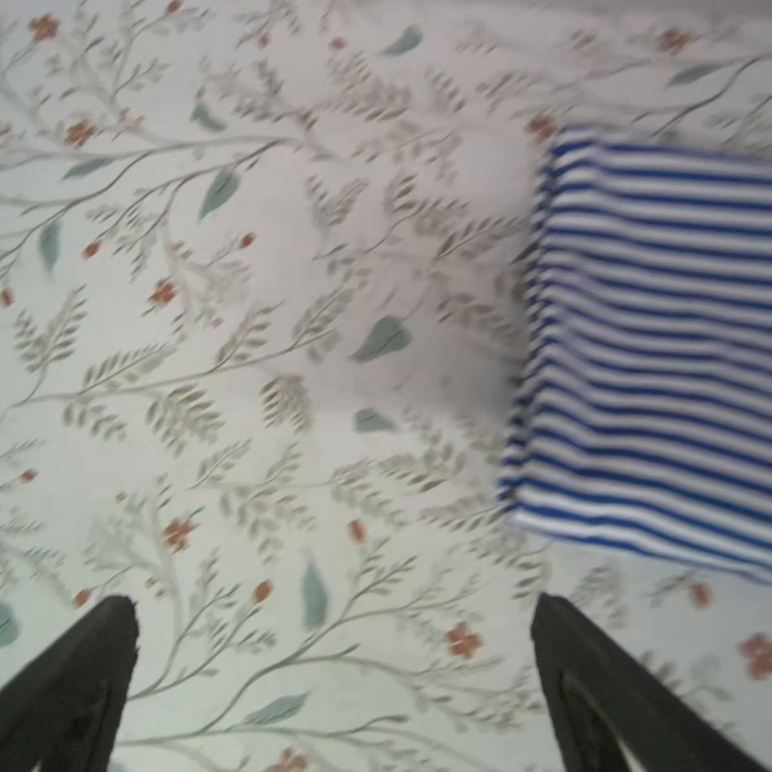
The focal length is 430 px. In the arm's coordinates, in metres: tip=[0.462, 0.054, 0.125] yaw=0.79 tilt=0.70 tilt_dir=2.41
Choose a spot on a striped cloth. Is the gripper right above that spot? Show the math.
Striped cloth: pixel (737, 411)
Where the gripper would land: (344, 548)
Offset right in the image: about 0.173 m
Offset up in the image: about 0.055 m
Image right, in the arm's axes = (cos(yaw), sin(yaw)) = (cos(0.79), sin(0.79)) = (0.704, 0.710)
Image up, in the arm's axes = (-sin(yaw), cos(yaw)) = (-0.710, 0.704)
Move = offset right * image right + offset up * image up = 0.173 * (0.704, 0.710) + 0.055 * (-0.710, 0.704) = (0.083, 0.162) m
Target = tip + move = (0.462, 0.054) + (0.083, 0.162) = (0.545, 0.216) m
Length of the move = sqrt(0.083^2 + 0.162^2) = 0.182 m
Lined up (within 0.02 m)? 0.182 >= 0.02, so no
